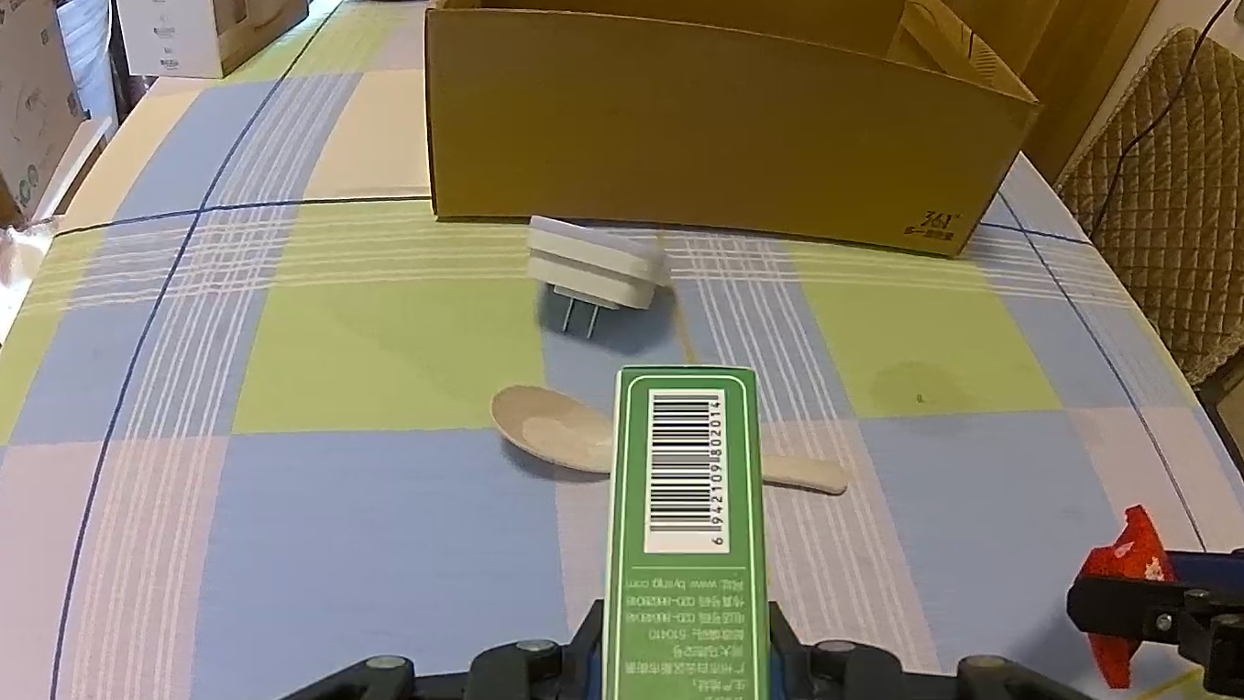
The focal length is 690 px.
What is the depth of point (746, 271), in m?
0.378
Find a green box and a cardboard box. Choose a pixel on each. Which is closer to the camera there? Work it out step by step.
Green box: at (683, 562), depth ≈ 12.4 cm
Cardboard box: at (702, 130), depth ≈ 32.7 cm
Depths: 12.4 < 32.7
Answer: green box
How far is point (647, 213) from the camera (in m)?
0.374
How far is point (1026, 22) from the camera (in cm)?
76.1
